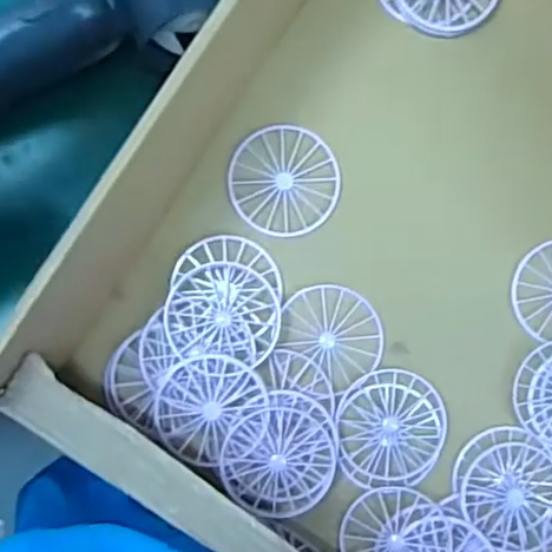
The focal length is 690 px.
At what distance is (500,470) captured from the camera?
1.011 ft

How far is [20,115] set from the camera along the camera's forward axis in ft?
1.087

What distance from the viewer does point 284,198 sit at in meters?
0.325

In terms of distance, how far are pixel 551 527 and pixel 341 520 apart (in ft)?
0.323

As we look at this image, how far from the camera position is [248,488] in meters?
0.307

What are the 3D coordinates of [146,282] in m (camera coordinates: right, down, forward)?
(-0.059, 0.004, 0.325)

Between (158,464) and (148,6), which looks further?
(148,6)

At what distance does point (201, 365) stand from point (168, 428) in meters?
0.033

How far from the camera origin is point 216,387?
0.309m

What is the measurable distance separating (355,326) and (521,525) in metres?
0.121

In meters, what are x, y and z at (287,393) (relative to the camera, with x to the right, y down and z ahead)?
(0.005, 0.053, 0.310)

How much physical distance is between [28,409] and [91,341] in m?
0.061

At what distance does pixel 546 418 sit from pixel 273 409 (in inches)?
5.06

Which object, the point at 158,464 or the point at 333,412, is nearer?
the point at 158,464

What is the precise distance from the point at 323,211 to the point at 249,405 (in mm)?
95

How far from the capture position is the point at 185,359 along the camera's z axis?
0.312 meters

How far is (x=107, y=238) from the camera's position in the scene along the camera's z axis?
1.043 feet

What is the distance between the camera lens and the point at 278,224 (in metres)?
0.324

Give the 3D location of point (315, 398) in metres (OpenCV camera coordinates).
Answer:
(0.018, 0.056, 0.312)

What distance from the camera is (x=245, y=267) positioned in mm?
319
